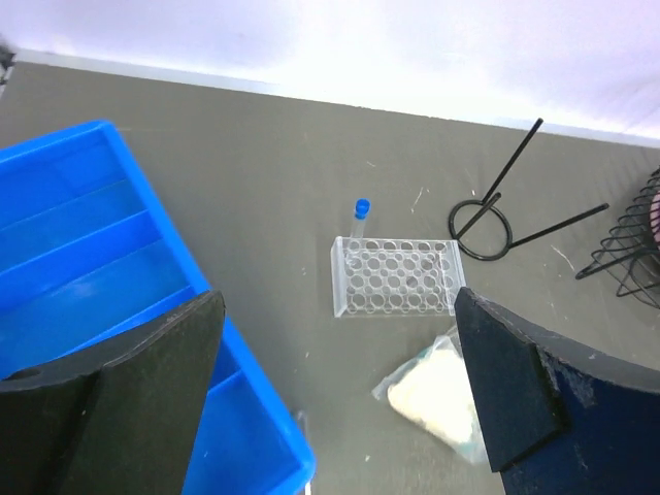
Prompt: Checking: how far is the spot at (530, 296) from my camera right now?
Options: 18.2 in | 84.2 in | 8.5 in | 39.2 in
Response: 18.2 in

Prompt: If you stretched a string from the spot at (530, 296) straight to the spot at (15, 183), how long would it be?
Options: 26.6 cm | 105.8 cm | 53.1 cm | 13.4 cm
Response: 53.1 cm

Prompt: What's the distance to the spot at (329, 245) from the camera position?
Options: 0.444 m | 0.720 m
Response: 0.444 m

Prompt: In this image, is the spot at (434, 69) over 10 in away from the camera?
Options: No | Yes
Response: Yes

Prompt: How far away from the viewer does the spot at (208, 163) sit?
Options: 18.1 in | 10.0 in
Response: 18.1 in

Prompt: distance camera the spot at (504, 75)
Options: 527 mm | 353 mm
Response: 527 mm

